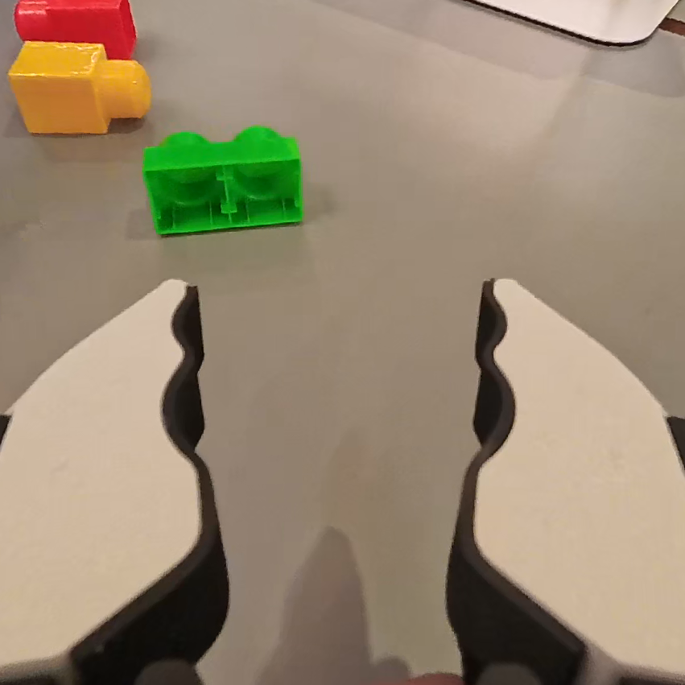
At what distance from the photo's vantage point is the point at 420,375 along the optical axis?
0.240 m

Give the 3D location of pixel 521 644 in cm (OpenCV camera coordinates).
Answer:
(1.9, 3.2, 6.9)

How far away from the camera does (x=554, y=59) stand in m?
0.385

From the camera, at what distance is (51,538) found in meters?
0.073

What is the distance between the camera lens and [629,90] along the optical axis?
367 mm

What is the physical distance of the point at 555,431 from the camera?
0.288ft

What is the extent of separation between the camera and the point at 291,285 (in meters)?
0.266

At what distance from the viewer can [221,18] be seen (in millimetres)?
401

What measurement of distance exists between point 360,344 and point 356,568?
85 millimetres

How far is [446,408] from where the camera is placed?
23.2 cm

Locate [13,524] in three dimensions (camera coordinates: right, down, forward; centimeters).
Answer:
(-3.8, 2.1, 7.5)

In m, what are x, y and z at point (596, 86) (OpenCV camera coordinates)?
(0.146, -0.148, 0.369)

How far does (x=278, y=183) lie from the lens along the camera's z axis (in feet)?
0.904
